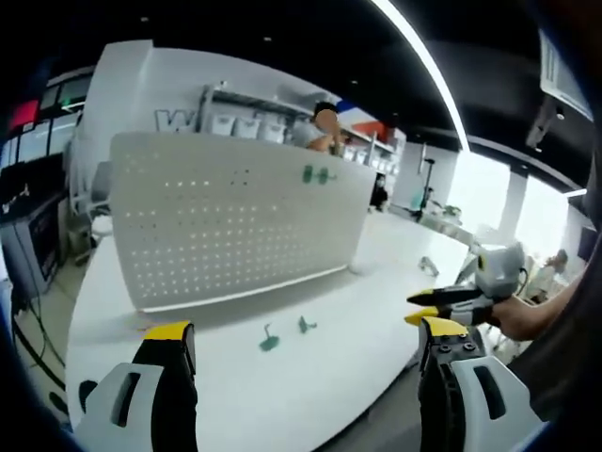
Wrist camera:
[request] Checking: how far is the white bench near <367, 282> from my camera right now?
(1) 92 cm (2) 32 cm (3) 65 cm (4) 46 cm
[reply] 3
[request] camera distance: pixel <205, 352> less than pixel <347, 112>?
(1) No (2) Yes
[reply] 2
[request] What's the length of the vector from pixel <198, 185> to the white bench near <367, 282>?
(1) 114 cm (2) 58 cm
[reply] 2
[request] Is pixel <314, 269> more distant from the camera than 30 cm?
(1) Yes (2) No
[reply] 1
